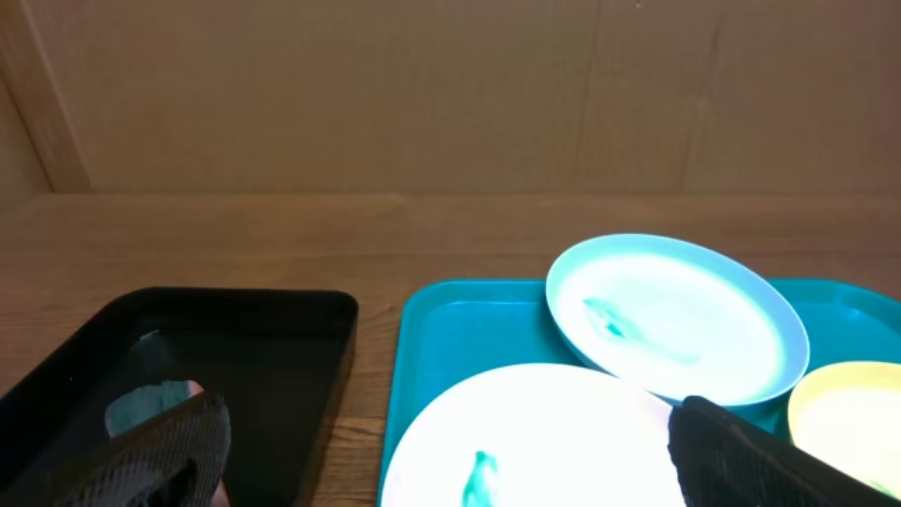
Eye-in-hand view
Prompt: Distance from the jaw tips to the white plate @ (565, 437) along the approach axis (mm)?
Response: Around 131 millimetres forward.

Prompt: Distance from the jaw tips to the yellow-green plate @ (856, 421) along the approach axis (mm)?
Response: Around 142 millimetres forward.

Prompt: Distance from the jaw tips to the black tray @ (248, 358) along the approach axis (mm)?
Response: Around 198 millimetres forward.

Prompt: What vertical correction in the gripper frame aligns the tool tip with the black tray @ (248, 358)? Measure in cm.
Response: Go 15 centimetres down.

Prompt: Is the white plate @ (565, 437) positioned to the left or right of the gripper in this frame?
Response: It's right for the white plate @ (565, 437).

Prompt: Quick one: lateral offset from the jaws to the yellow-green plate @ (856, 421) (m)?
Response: Best guess: 0.26 metres to the right.

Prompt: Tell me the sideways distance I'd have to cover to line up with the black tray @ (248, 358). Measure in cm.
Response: Roughly 15 centimetres to the left.

